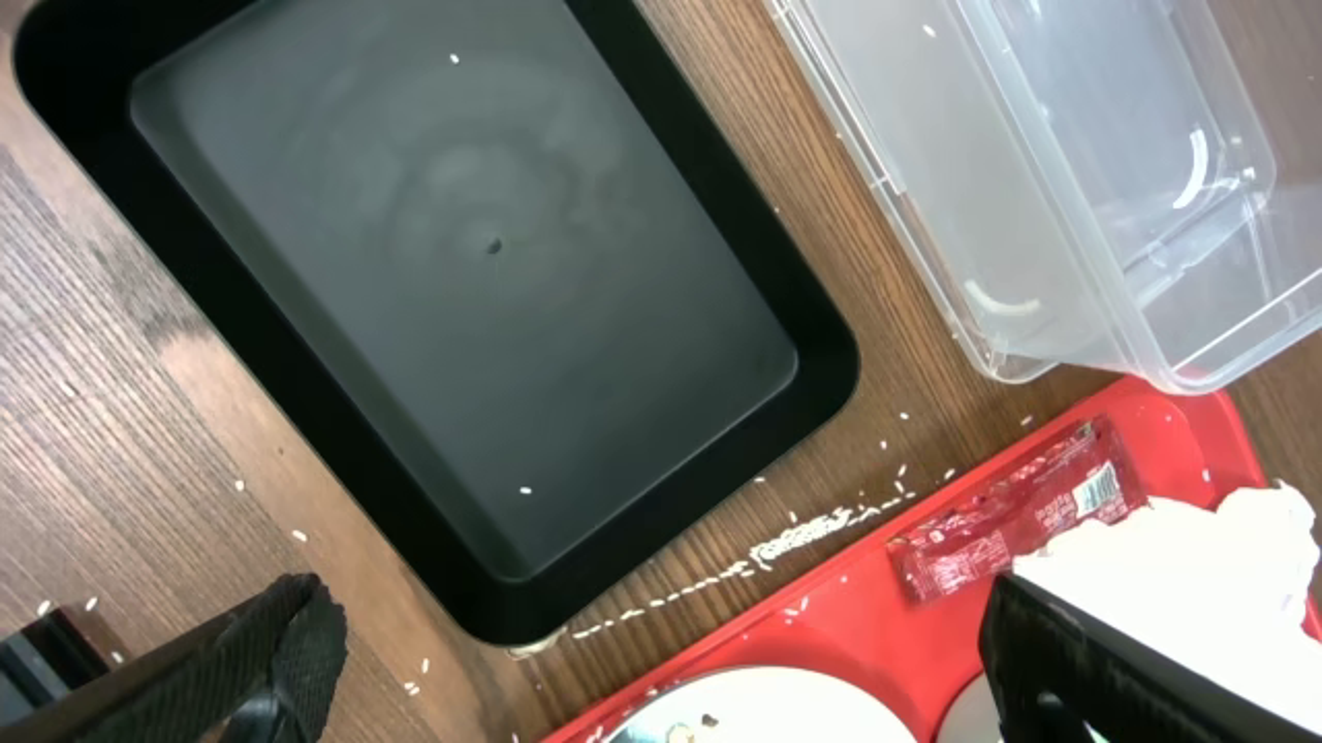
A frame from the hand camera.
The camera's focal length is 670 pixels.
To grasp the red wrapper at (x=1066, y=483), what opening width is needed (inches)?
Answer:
1.5 inches
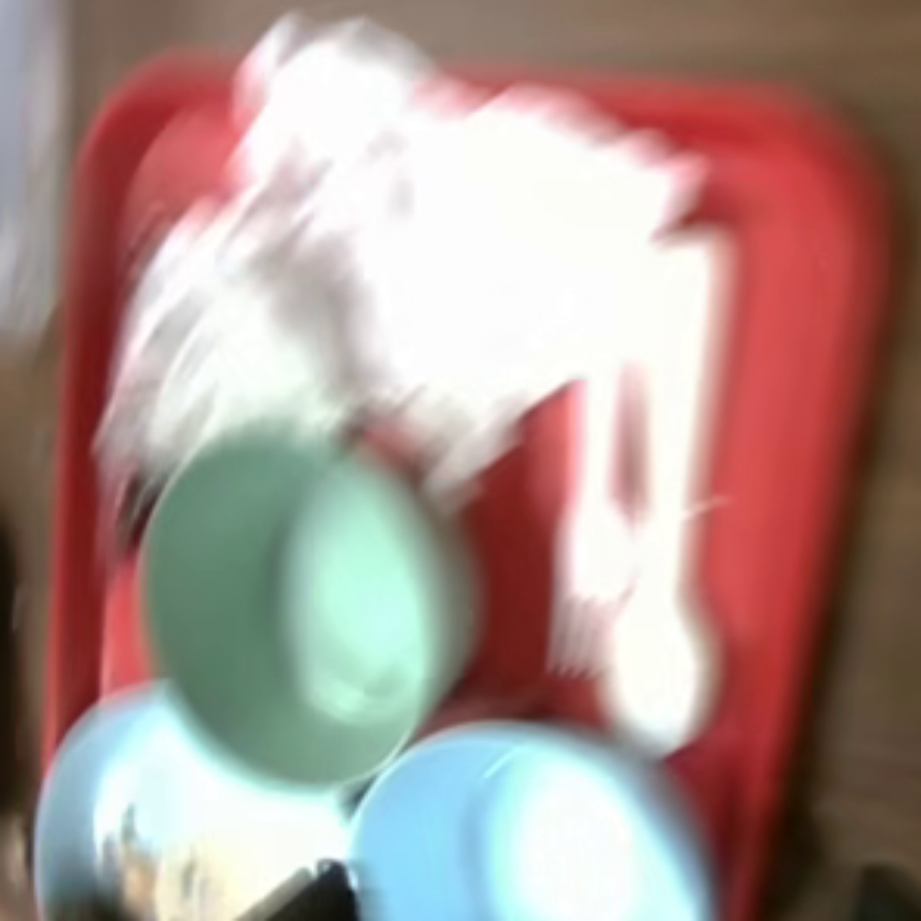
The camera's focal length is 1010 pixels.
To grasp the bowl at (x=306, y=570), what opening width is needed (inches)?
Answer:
4.6 inches
